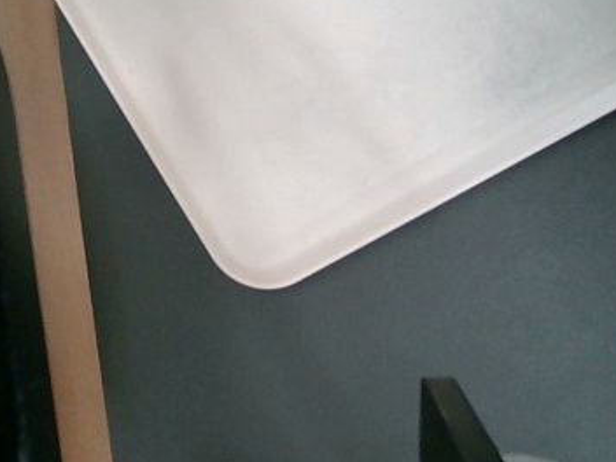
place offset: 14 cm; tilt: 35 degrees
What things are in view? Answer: a pale tray, a dark surface with a wooden edge, and a black gripper part
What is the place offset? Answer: 14 cm
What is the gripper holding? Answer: nothing
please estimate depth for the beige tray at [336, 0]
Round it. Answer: 14 in.
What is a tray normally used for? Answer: A tray is normally used for carrying or holding items.
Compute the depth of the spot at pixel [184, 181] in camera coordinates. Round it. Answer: 15 in.
